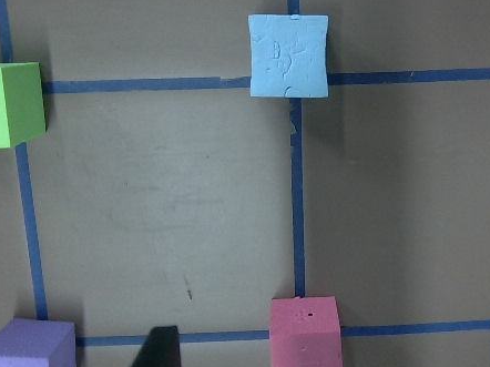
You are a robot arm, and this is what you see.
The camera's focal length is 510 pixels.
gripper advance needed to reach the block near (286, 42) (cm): 22.7
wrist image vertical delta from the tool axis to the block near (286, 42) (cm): up: 11.0
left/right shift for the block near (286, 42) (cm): left: 1.9
